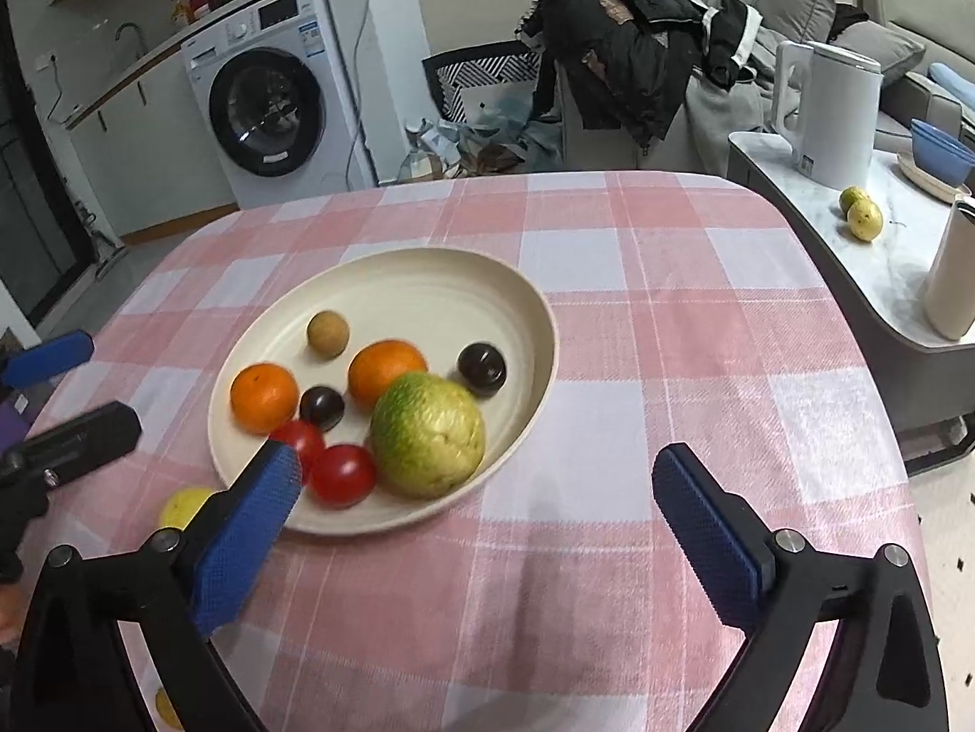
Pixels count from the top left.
Query: Looking from the camera, should the label 'the tangerine at 264,393 is on the left of the green-yellow fruit at 426,428' be rejected?
Result: no
Query: Which side of the tangerine at 264,393 do I nudge, right or left, so it ends up farther from the middle of the image?
Result: right
